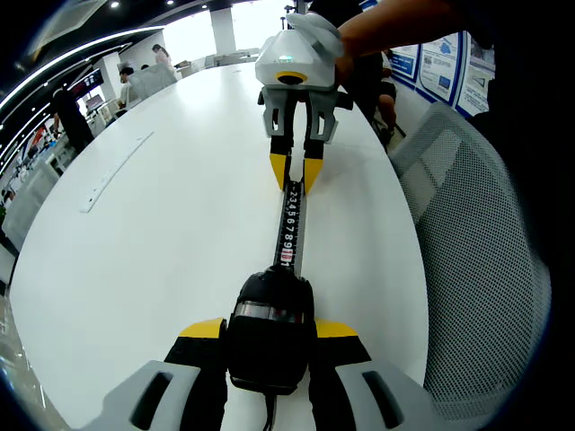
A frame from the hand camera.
### Give me the range from the camera to point 191,275. Measure in centimetres. Round it. Number only.
19

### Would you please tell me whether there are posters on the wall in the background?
Yes, there are.

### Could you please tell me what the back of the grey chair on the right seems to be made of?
It seems to be made of a woven mesh fabric.

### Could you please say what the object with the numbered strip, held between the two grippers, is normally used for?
It is normally used for measuring lengths.

### How much further away from here is point 161,295 than the black tape measure at 269,301? Measure in centimetres. Round it. Number only.
8

